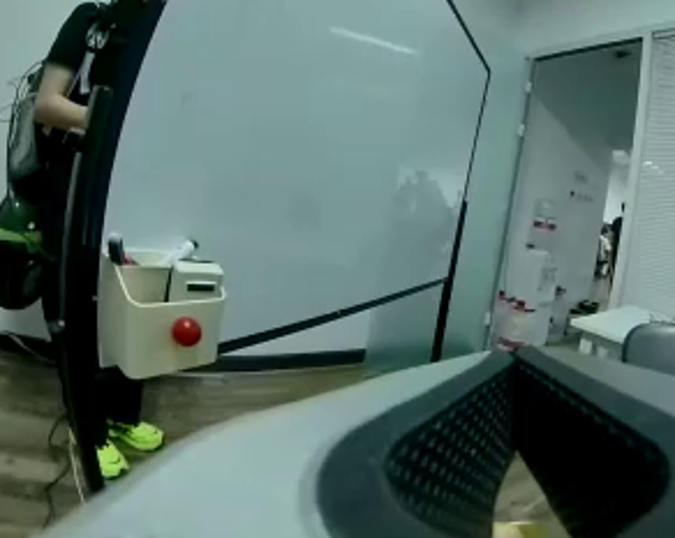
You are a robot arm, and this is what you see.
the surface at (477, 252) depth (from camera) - 223.2 centimetres.
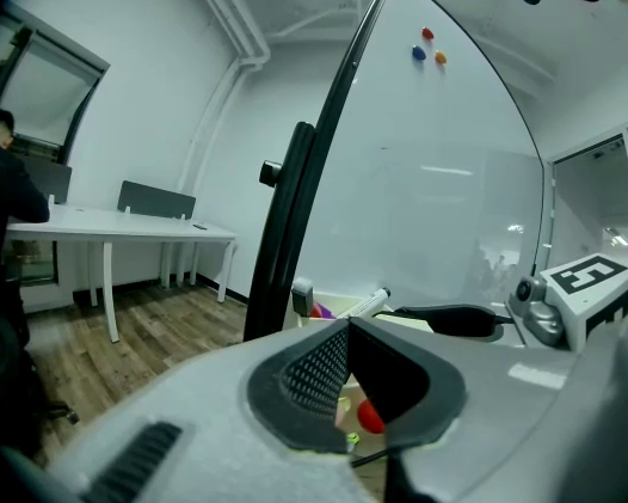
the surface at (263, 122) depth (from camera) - 165.2 centimetres.
